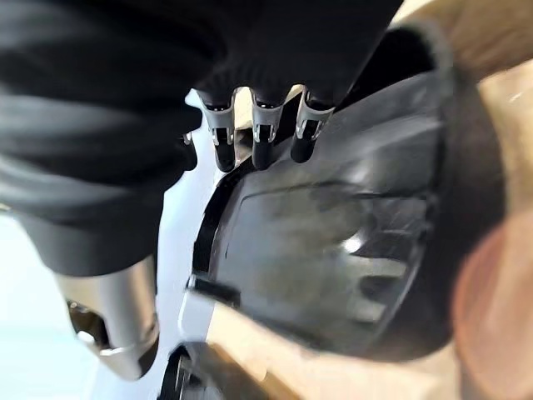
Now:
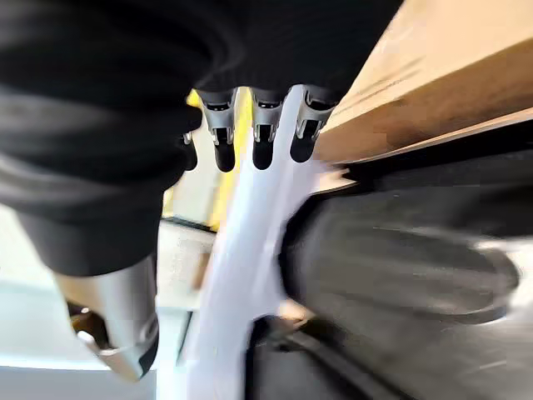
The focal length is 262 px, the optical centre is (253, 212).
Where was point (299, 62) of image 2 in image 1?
on the gripper
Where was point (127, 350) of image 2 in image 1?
on the gripper
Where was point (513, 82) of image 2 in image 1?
[480, 34]
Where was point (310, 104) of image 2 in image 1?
on the gripper
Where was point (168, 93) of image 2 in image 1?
on the gripper
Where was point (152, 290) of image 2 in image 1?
on the gripper
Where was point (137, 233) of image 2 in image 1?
on the gripper
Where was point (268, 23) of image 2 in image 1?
on the gripper
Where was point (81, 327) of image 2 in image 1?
on the gripper
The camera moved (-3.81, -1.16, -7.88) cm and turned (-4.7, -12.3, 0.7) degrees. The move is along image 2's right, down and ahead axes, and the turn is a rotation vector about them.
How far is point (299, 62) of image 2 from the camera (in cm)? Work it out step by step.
Match in image 1: it moves with the camera, so can't triangulate
Depth ≈ 7.5 cm
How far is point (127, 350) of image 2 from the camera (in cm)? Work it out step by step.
Match in image 1: it moves with the camera, so can't triangulate
Depth ≈ 8.1 cm
